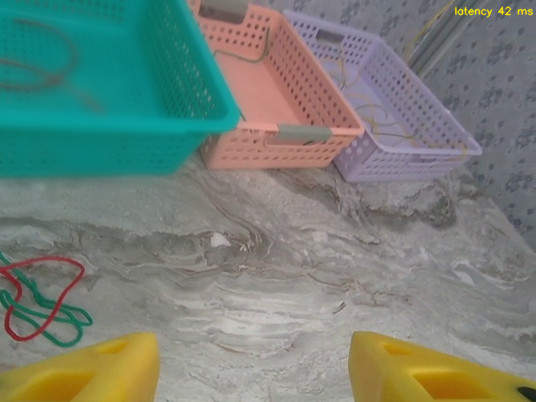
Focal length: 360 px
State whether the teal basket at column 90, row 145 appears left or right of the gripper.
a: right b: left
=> b
